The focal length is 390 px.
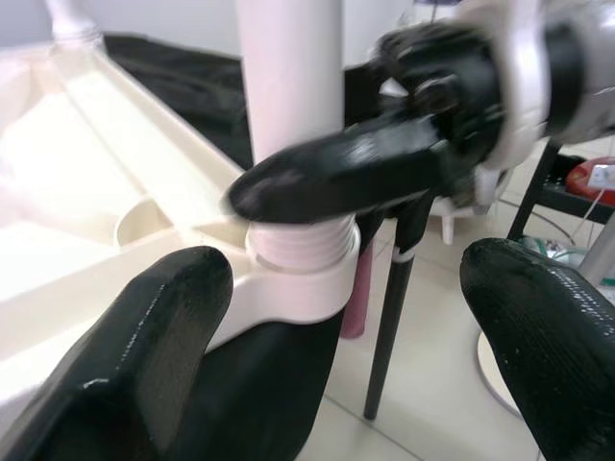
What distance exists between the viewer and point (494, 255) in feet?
0.288

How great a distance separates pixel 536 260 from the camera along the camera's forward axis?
80mm

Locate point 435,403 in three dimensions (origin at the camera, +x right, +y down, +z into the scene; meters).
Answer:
(0.272, 0.379, 0.844)

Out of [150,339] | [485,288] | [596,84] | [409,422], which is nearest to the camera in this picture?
[150,339]

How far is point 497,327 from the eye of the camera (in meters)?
0.085

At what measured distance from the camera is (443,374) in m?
0.866

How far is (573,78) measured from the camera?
13.4cm

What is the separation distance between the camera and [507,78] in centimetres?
12.7

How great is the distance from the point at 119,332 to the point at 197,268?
2.3 cm

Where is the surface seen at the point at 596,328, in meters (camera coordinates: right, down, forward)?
(0.045, 0.016, 0.061)

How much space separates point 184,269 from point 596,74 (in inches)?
5.86

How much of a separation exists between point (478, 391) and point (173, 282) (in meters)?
0.938

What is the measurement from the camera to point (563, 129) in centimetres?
14.5

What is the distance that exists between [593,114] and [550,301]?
11.0cm

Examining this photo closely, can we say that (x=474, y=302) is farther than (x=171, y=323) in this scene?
Yes

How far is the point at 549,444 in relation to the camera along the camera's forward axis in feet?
0.216

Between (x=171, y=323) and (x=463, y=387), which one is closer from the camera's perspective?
(x=171, y=323)

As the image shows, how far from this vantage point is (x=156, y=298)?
67 mm

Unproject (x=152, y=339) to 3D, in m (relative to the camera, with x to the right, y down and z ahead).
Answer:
(-0.025, 0.017, 0.061)

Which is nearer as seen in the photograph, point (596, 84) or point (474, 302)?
point (474, 302)

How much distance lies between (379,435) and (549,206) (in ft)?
2.073

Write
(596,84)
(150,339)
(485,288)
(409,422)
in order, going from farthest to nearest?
(409,422), (596,84), (485,288), (150,339)
